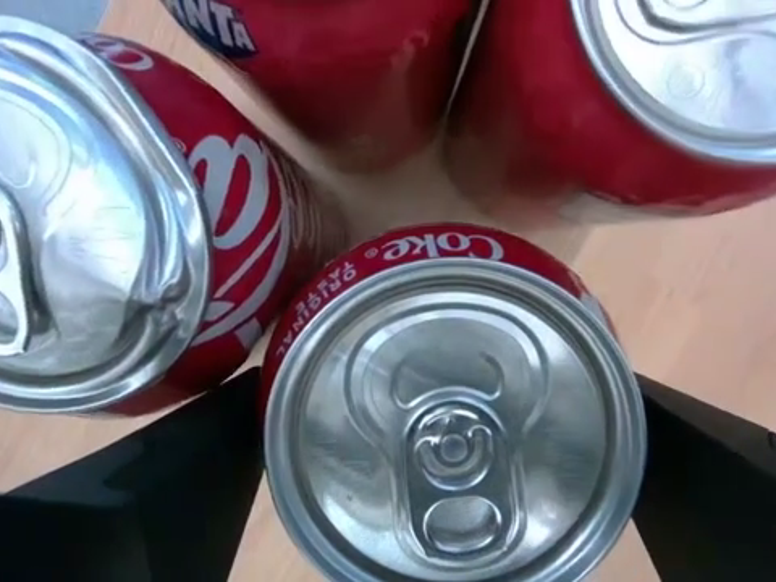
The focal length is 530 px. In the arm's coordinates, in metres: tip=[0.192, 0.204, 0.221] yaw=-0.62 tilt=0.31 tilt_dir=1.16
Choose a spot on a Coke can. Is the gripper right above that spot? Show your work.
Coke can: pixel (448, 424)
Going straight down, the gripper lands at: (428, 387)
Error right in the picture ≈ 0.002 m
Error up in the picture ≈ 0.002 m
Picture right, in the arm's axes = (cos(yaw), sin(yaw)) = (cos(-0.62), sin(-0.62)) = (0.814, -0.581)
Picture up, in the arm's axes = (-sin(yaw), cos(yaw)) = (0.581, 0.814)
Move = error right × picture right + error up × picture up = 0.002 × (0.814, -0.581) + 0.002 × (0.581, 0.814) = (0.003, 0.000) m
New position = tip + move = (0.192, 0.204) + (0.003, 0.000) = (0.195, 0.204) m
Distance to move = √(0.003² + 0.000²) = 0.003 m
Lined up (within 0.02 m)? 0.003 < 0.02, so yes
